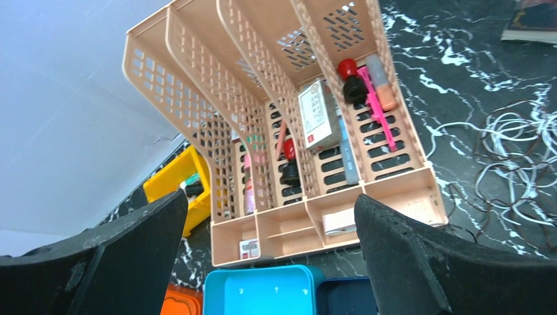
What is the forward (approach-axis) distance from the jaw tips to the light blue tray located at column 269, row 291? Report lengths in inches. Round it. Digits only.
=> 2
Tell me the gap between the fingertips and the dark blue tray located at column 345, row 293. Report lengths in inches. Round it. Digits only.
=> 13
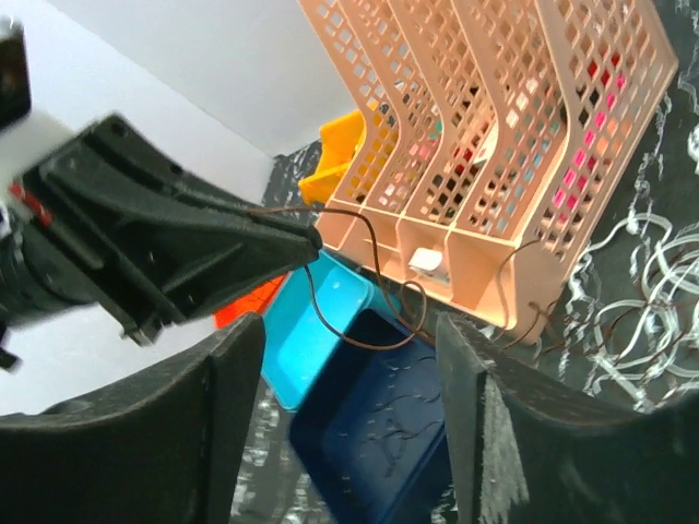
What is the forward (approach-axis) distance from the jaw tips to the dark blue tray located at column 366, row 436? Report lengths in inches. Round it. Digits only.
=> 5
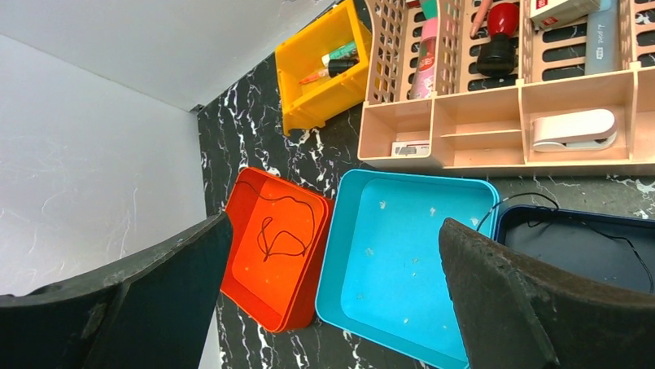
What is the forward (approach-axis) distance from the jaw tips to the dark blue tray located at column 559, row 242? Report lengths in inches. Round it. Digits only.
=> 3
